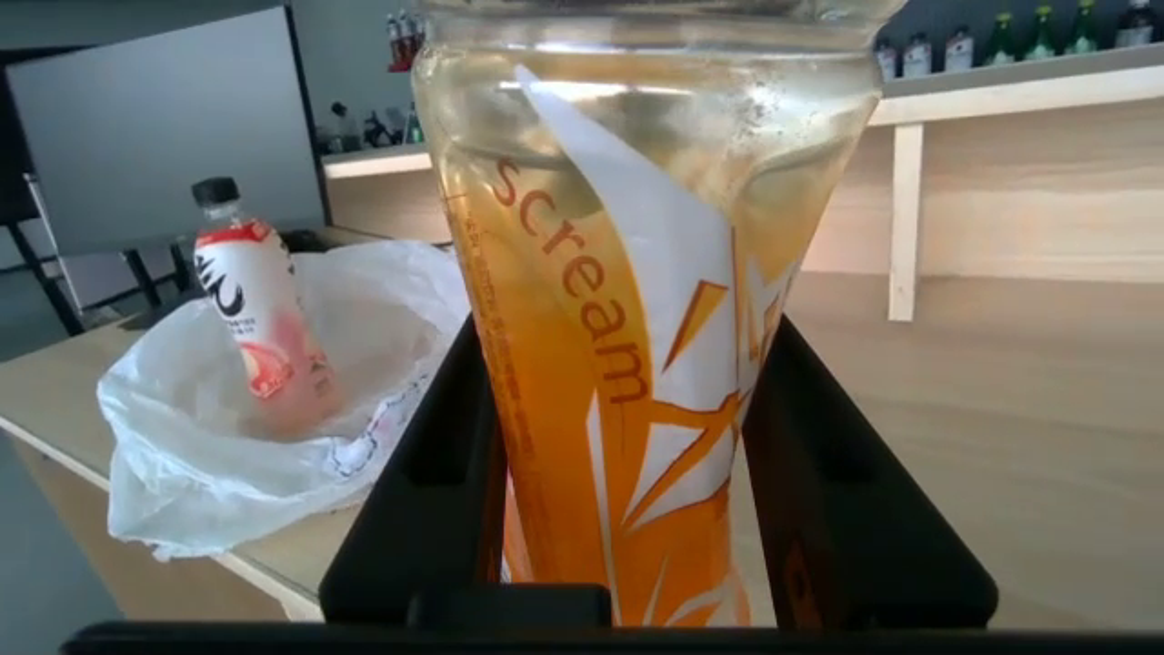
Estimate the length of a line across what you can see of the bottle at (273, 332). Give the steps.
Real size ≈ 21.3 cm
Edges: (204, 180), (315, 425)
Size in the image = √((315 - 204)² + (425 - 180)²) = 269 px
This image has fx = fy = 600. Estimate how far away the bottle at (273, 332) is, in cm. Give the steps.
Distance from the camera = focal length × real size / size in the image = 600 × 21.3 / 269 = 47.5 cm
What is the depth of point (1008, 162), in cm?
47.4
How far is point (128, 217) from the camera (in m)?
0.891
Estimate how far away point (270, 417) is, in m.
0.501
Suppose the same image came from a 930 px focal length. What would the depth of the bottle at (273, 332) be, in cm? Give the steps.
Distance from the camera = focal length × real size / size in the image = 930 × 21.3 / 269 = 73.6 cm
